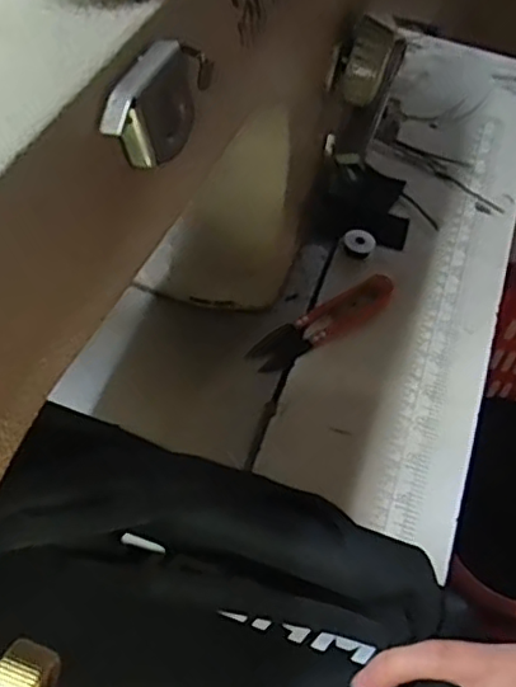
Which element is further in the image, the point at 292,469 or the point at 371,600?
the point at 292,469

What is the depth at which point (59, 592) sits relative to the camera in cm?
30.9

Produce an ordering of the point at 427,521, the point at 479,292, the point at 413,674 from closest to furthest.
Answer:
the point at 413,674, the point at 427,521, the point at 479,292

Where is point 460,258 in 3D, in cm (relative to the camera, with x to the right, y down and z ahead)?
(13.4, -5.6, 48.4)

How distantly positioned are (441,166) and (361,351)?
18.2 cm

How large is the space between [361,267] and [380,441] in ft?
0.417

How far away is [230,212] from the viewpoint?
36.2 cm

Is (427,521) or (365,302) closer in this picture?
(427,521)

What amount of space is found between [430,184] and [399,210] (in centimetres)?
3.4

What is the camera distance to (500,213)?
0.513 m

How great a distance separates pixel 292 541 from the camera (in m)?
0.301

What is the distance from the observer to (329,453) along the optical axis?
15.13 inches

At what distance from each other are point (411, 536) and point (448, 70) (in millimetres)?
410

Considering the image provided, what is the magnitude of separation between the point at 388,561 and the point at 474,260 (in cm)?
25.6

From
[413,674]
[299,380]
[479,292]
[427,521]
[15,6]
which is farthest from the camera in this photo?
[479,292]

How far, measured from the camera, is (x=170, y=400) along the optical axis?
0.392 metres

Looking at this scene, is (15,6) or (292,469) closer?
(15,6)

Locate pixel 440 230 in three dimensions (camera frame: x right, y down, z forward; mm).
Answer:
(124, -76, 500)

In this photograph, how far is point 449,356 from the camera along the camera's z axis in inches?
17.10

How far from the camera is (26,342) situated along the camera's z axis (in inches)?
6.64

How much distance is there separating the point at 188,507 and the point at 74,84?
7.26 inches

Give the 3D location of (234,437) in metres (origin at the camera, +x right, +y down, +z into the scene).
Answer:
(-0.013, 0.051, 0.383)

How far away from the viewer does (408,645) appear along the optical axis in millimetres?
276
